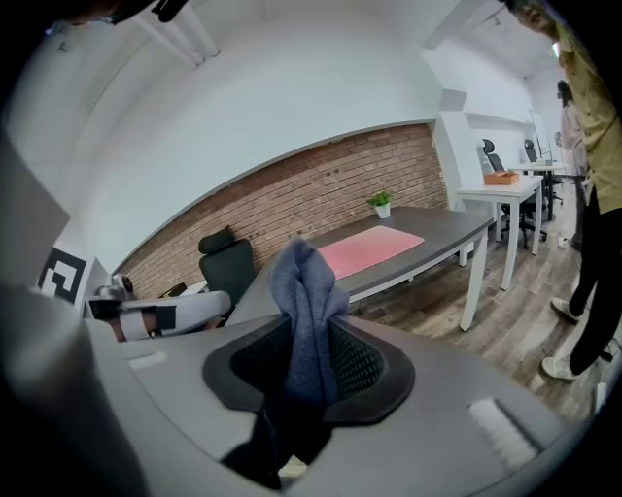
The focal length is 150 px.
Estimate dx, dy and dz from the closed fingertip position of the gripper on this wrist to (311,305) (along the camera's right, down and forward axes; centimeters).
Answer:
(0.7, -0.6, -0.1)

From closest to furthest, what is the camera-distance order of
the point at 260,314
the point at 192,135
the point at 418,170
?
1. the point at 260,314
2. the point at 192,135
3. the point at 418,170

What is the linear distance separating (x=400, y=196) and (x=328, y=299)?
1356mm

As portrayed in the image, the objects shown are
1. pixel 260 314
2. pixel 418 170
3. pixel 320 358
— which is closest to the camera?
pixel 320 358

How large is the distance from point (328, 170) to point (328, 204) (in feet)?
0.884

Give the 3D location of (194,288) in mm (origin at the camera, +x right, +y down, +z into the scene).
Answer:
(-1116, 439, 1164)

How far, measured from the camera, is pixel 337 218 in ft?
3.856

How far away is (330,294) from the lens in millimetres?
112

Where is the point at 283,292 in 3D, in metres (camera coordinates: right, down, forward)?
(-0.021, 0.038, 0.109)

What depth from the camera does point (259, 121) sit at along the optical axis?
0.851 meters

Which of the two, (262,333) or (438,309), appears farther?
(438,309)

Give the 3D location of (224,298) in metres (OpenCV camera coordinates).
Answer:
(-0.089, 0.058, 0.135)

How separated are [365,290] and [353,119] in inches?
44.85

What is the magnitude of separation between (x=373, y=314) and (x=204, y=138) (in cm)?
198.2

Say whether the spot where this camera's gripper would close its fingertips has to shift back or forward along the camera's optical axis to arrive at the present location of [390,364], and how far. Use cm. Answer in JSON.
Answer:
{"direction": "back", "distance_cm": 6.0}

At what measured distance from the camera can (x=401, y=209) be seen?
103.6 centimetres

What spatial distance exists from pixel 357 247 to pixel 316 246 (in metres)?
0.337

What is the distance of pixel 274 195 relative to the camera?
1121 millimetres

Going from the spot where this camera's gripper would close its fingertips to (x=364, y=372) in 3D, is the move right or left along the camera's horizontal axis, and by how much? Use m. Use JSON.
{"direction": "right", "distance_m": 0.036}

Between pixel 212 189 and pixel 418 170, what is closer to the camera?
pixel 212 189

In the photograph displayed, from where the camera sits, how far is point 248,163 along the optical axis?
3.046ft

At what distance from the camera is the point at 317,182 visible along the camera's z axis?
1102 millimetres

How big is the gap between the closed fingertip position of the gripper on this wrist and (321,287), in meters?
0.024

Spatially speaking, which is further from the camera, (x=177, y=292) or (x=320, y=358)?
(x=177, y=292)

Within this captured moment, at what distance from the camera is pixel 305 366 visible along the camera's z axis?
94 millimetres

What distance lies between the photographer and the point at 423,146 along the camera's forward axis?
3.305ft

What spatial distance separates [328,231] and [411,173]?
92.1cm
